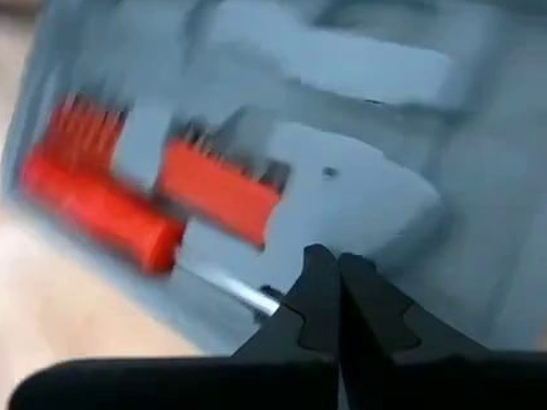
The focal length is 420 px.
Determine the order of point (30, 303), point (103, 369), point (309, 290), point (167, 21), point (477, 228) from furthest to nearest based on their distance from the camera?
point (30, 303) → point (167, 21) → point (477, 228) → point (309, 290) → point (103, 369)

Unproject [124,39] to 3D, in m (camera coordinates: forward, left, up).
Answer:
(0.165, 0.058, 0.065)

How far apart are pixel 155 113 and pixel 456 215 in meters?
0.11

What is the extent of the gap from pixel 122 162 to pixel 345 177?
8.8 centimetres

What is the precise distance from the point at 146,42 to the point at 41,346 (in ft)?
0.49

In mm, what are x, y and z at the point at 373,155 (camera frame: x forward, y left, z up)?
(112, -28, 14)

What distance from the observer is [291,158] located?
12.3cm

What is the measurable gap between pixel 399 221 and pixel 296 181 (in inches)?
1.25

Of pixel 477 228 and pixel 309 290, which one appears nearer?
pixel 309 290

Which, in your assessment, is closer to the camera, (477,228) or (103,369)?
(103,369)

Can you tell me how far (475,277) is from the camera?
0.10m

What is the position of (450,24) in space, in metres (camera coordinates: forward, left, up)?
(0.106, -0.047, 0.048)

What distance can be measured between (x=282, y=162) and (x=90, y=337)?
0.406ft

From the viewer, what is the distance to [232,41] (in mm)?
138

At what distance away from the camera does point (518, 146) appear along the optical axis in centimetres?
9.7

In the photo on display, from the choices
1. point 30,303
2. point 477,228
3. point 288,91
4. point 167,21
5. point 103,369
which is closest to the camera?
point 103,369

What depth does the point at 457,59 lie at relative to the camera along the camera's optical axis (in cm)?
10.3

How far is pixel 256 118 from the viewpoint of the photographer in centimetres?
13.1

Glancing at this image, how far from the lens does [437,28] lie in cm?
10.8

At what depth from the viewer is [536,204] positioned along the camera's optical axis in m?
0.10

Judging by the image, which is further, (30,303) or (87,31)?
(30,303)

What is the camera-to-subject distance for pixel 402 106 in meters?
0.11

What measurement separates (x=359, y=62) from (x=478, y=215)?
5.3 centimetres
